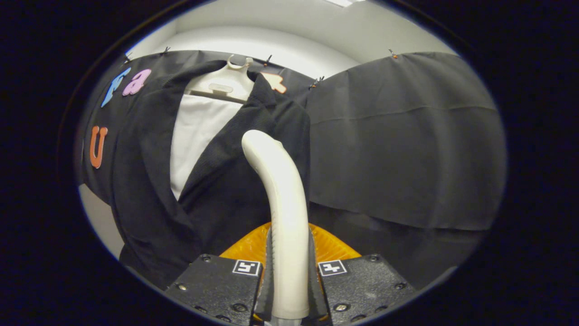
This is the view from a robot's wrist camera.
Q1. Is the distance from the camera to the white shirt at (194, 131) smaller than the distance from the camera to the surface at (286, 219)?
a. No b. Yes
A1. a

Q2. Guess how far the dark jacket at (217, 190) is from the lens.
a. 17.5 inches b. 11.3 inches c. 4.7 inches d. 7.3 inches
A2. d

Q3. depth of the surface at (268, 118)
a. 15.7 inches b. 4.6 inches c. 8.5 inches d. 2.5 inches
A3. c

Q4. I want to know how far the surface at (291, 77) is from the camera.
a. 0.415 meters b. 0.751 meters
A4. b

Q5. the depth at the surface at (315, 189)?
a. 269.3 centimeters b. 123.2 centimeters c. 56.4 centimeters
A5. c

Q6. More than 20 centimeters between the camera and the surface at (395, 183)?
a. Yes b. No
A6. a

